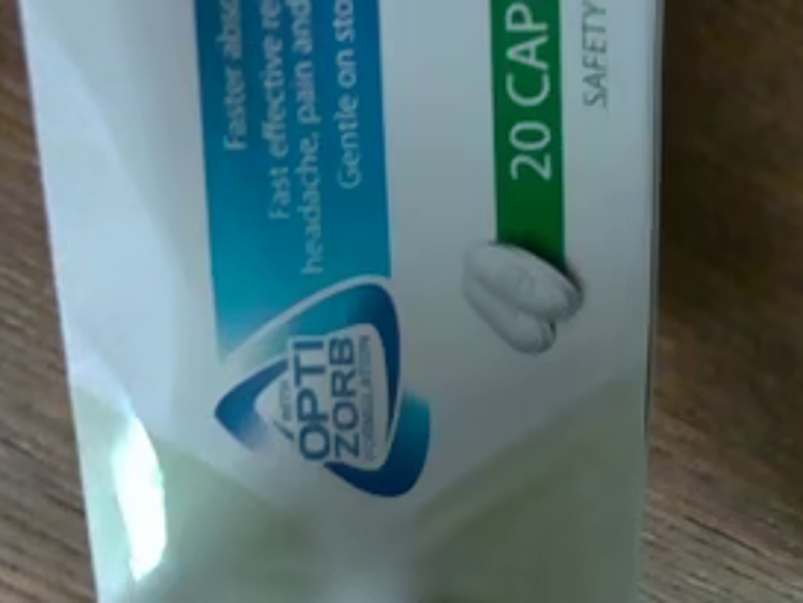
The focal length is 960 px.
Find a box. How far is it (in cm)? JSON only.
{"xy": [339, 33], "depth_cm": 7.1}
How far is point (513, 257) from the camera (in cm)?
7.5
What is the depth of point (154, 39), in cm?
7.2
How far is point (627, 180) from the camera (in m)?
0.075
